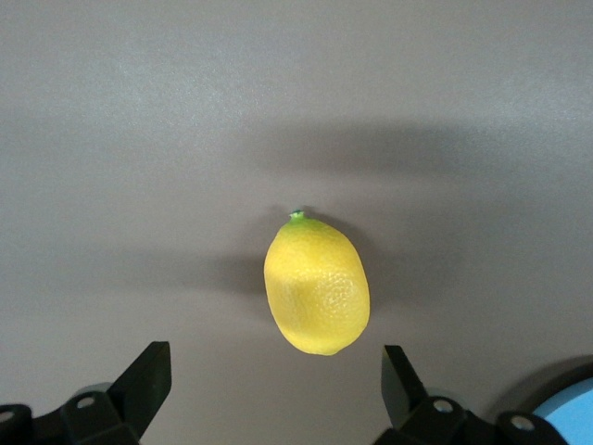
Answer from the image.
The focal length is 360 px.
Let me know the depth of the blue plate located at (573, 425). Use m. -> 0.288 metres
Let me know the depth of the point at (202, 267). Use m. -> 0.261 metres
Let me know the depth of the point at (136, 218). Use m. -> 0.251 metres
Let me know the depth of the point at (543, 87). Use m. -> 0.226 metres
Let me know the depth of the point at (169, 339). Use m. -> 0.277 metres
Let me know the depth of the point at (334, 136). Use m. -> 0.235 metres
